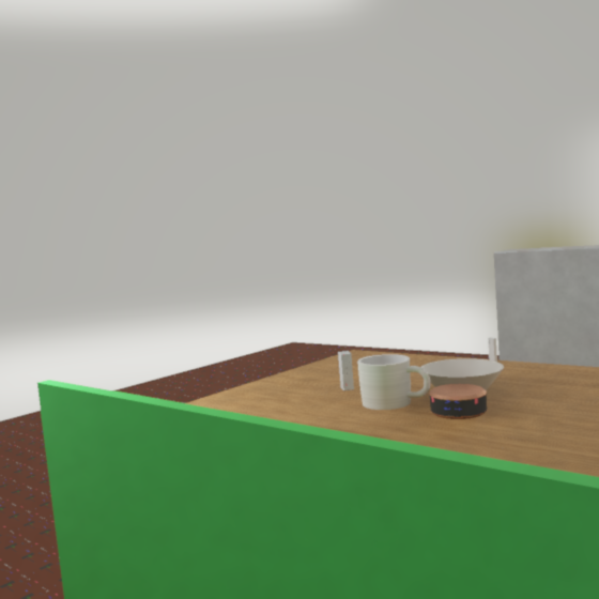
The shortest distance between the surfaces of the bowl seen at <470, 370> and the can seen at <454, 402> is 0.4 in.
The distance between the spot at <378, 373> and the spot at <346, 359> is 6.0 in.
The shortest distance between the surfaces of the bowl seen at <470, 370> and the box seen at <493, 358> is 6.6 in.
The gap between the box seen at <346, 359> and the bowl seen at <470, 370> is 5.0 in.
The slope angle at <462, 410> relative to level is 90°.
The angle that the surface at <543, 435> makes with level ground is 0°.
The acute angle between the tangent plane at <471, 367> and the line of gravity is 37°.
